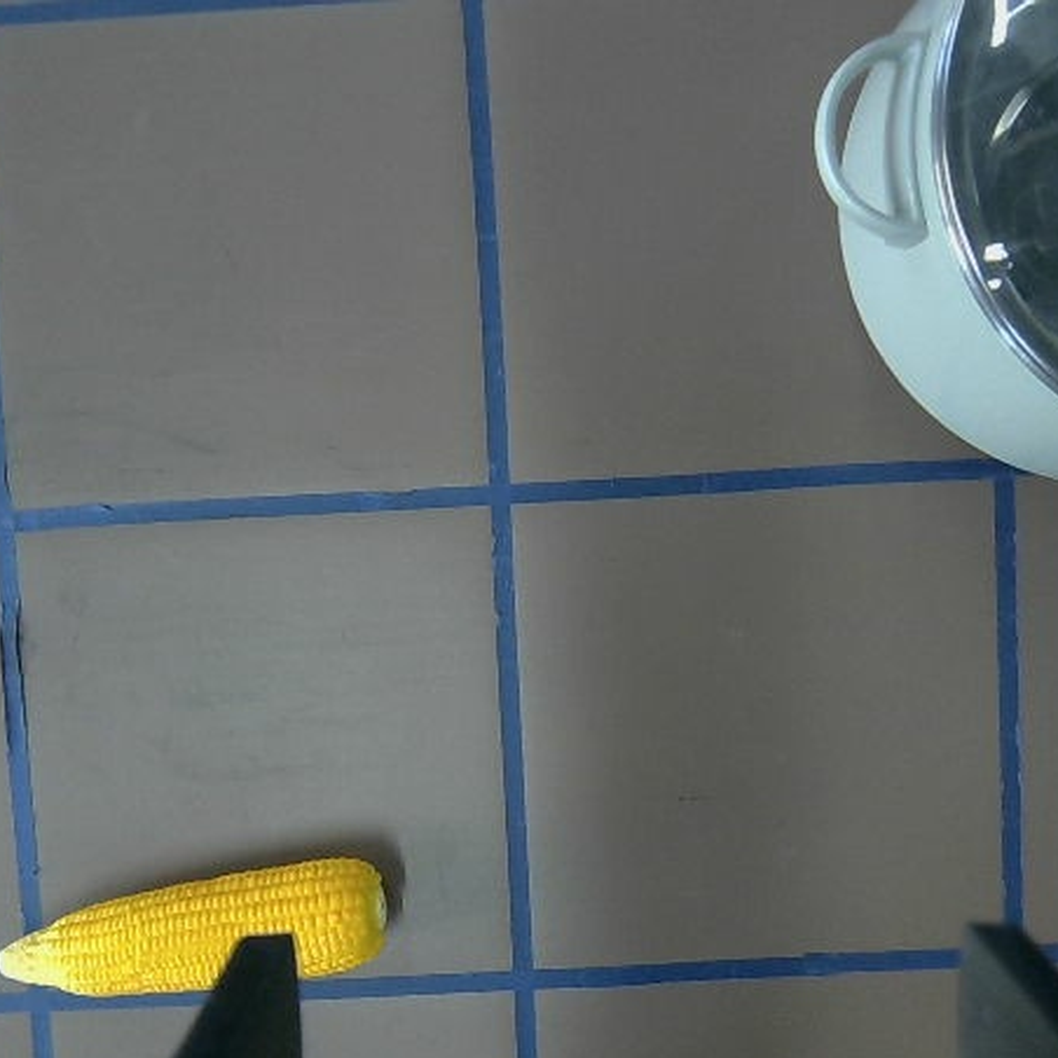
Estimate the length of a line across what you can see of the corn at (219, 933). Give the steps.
Physical size ≈ 18.6 cm
Edges: (1, 970), (384, 906)
Apparent size = √((384 - 1)² + (970 - 906)²) = 388 px
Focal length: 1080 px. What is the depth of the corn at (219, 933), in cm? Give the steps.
Depth = focal length · physical size / apparent size = 1080 · 18.6 / 388 = 51.8 cm
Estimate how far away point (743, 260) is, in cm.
51.0
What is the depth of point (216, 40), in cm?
50.7
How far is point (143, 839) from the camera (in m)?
0.529
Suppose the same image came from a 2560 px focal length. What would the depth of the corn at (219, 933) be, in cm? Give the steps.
Depth = focal length · physical size / apparent size = 2560 · 18.6 / 388 = 122.7 cm
